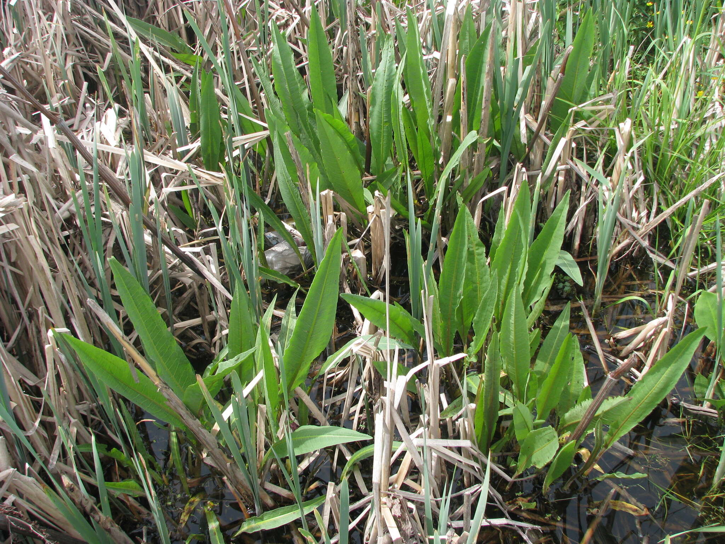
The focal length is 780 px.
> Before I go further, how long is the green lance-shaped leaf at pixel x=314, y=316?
about 30cm
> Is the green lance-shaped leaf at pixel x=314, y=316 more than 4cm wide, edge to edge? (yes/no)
yes
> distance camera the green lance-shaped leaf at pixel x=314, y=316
about 138cm
